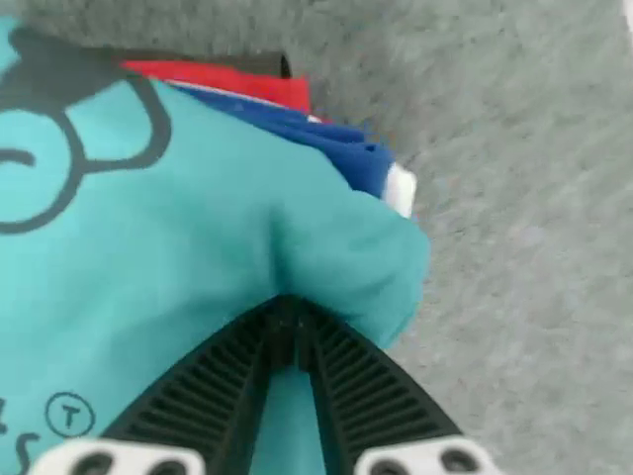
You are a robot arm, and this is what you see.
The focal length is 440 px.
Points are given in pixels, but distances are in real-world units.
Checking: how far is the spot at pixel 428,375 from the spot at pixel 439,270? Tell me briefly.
5.0 cm or so.

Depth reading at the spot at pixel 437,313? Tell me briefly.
That's 21.1 cm.

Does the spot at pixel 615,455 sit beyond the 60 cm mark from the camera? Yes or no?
No

